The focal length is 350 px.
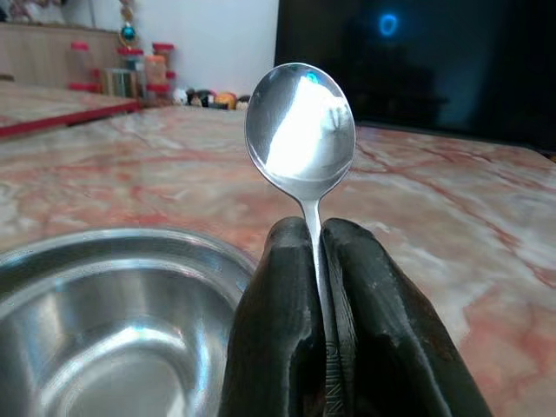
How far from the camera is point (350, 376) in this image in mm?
65

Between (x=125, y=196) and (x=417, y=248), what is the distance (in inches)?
11.77

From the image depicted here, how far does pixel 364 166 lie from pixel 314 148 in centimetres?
43.6

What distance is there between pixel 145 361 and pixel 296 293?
139 millimetres

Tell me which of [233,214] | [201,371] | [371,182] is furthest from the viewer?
[371,182]

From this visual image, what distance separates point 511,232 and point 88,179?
0.476 m

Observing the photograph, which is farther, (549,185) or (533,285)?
(549,185)

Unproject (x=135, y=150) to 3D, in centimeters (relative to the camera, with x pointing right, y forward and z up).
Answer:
(-21.6, 53.9, 7.8)

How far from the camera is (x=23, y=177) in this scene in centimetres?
41.0

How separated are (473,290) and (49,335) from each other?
0.274 metres

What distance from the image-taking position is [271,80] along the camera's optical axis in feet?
0.415

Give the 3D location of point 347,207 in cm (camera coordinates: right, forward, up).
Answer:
(7.9, 39.2, -0.6)

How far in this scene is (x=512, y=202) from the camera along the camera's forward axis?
1.454 ft

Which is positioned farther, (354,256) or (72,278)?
(72,278)

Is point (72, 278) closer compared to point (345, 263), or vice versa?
point (345, 263)

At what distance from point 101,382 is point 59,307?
0.041m

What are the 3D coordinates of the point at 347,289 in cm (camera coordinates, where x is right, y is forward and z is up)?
(1.4, 6.9, -1.7)

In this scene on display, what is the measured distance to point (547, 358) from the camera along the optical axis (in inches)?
8.25

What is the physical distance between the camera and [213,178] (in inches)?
17.57

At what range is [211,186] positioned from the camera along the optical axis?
421 mm

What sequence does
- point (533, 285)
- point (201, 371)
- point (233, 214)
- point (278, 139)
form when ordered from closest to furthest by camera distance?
point (278, 139), point (201, 371), point (533, 285), point (233, 214)

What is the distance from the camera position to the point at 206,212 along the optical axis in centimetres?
35.5

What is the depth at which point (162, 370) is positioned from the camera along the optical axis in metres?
0.165
